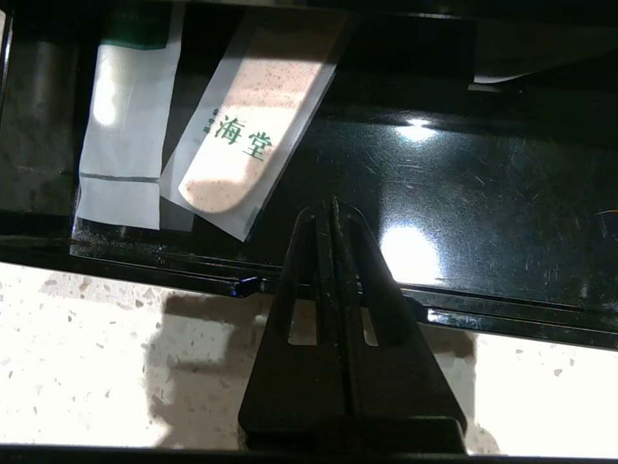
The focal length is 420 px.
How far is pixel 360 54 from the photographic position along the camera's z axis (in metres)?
0.156

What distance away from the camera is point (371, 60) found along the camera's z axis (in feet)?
0.512

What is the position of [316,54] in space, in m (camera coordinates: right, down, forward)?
(0.003, -0.065, 0.155)

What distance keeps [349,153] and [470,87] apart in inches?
1.93

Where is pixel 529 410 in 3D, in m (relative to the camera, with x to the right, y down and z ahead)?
(0.078, 0.063, 0.151)

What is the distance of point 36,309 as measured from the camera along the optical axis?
16.5 cm

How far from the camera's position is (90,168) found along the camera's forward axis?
162 mm

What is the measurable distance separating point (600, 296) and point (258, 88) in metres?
0.142

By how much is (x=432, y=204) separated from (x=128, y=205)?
0.381 ft

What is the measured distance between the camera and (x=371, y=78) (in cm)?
15.6

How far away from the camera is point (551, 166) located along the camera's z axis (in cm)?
15.1

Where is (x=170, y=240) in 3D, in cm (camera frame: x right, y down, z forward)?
(-5.4, 0.3, 16.4)

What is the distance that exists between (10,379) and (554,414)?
0.679ft

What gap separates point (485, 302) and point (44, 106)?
175 millimetres

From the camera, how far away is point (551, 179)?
151mm

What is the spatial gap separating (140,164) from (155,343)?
70 mm

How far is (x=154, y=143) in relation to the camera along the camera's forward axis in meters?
0.160

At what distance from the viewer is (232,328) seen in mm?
159
